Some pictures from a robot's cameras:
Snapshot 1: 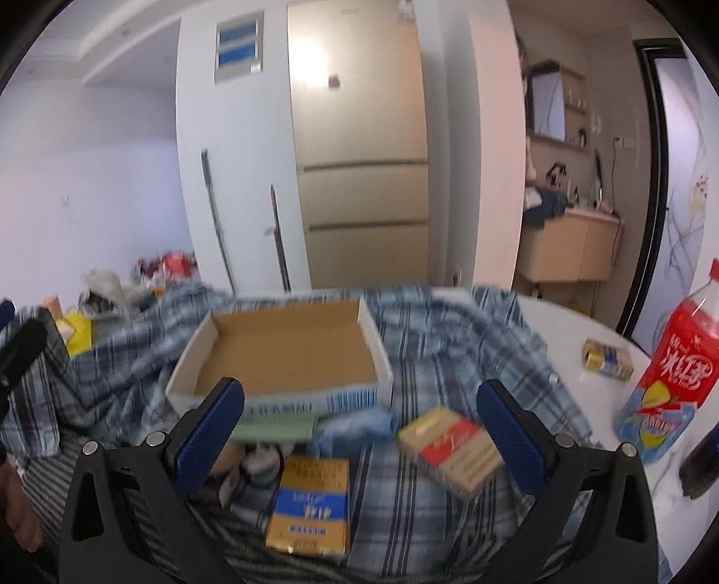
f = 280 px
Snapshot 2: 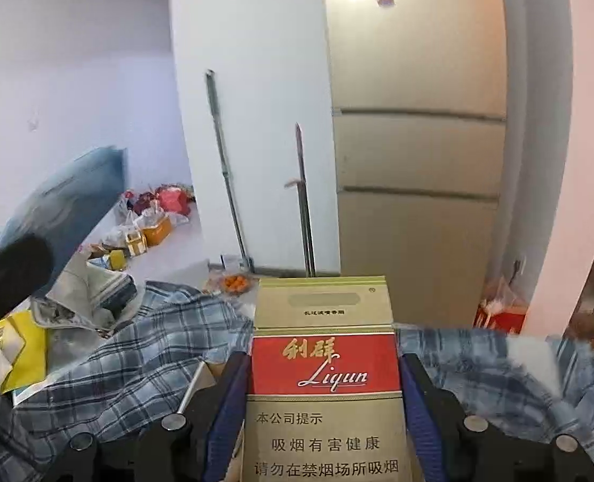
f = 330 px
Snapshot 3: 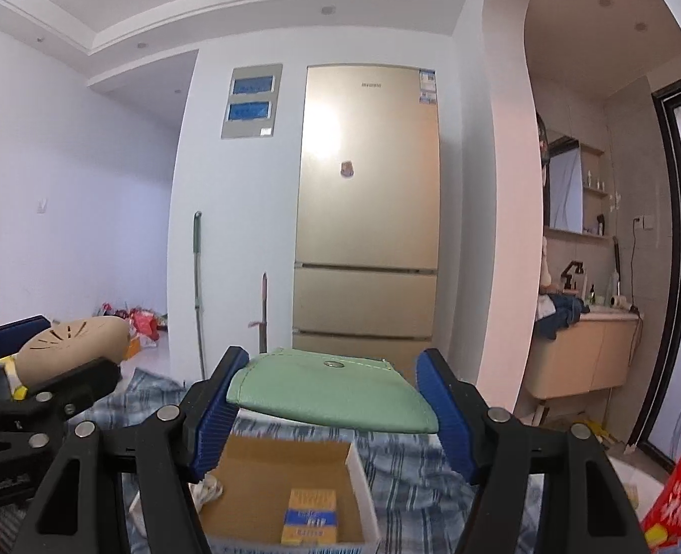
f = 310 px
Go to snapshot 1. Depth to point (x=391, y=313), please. 438 millimetres
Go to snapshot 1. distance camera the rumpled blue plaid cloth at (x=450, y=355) 335 millimetres
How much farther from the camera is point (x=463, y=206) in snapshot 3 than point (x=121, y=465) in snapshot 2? 1471 millimetres
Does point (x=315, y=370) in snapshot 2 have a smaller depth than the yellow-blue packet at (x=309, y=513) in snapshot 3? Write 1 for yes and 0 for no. 1
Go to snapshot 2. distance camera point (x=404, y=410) 94 millimetres
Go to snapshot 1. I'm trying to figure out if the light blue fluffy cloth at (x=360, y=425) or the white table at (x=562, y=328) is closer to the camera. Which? the light blue fluffy cloth
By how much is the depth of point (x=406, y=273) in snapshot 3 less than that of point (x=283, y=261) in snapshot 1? 274 millimetres
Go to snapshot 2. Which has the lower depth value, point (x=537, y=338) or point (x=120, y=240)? point (x=537, y=338)
